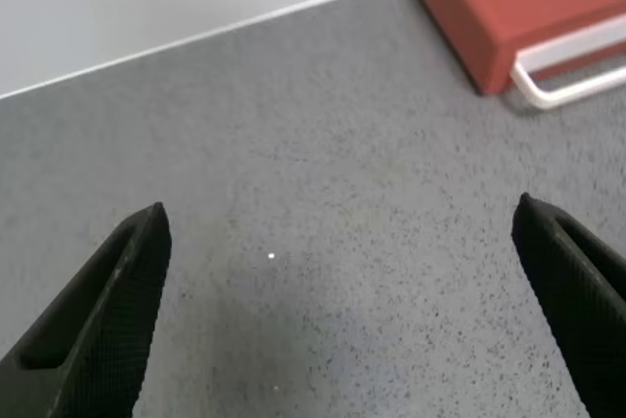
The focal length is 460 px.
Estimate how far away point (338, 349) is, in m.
0.391
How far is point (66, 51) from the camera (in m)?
0.555
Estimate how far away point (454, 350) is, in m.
0.377
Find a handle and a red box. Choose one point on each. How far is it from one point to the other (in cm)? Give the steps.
Handle: at (605, 34), depth ~ 43.1 cm
Red box: at (497, 16), depth ~ 42.0 cm
Difference across the image ~ 10.8 cm
Depth difference = 43.1 - 42.0 = 1.1 cm
Distance = sqrt(difference across the image**2 + depth difference**2) = sqrt(10.8**2 + 1.1**2) = 10.9 cm
